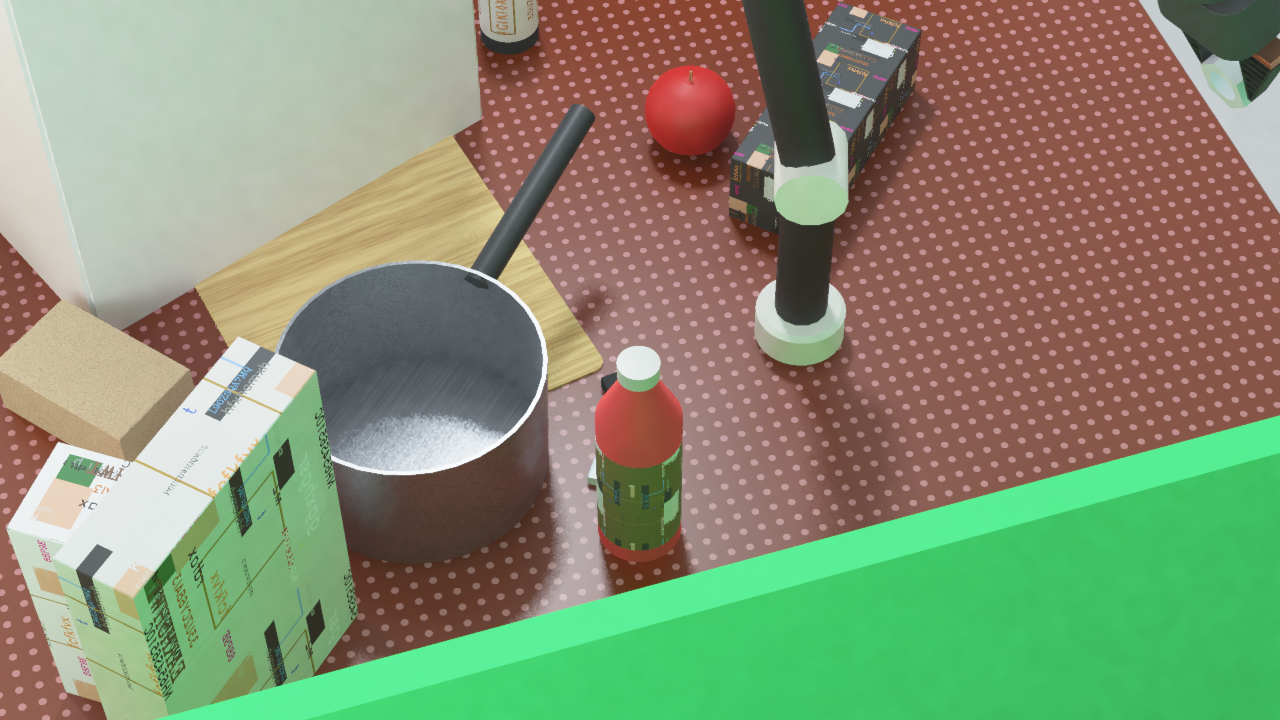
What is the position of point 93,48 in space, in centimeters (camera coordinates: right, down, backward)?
(-38.8, -22.1, -170.4)

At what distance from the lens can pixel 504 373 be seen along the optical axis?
6.114 ft

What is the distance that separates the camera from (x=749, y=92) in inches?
81.88

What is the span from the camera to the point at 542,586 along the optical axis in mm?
1759

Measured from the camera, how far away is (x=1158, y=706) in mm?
1299

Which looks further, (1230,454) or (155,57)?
(155,57)

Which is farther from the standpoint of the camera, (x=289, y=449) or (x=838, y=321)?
(x=838, y=321)

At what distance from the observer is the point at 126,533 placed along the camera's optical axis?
144.5 cm

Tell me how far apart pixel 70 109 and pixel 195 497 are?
399mm

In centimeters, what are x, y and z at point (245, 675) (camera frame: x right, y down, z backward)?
(-26.4, 21.1, -160.5)

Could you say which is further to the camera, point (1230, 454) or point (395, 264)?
point (395, 264)

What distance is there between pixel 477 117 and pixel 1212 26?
70.9cm

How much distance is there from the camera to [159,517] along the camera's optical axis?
1452 millimetres

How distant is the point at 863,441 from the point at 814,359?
0.268ft

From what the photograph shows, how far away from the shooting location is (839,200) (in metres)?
1.743

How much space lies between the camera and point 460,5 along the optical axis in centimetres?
194.8

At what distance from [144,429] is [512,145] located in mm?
425

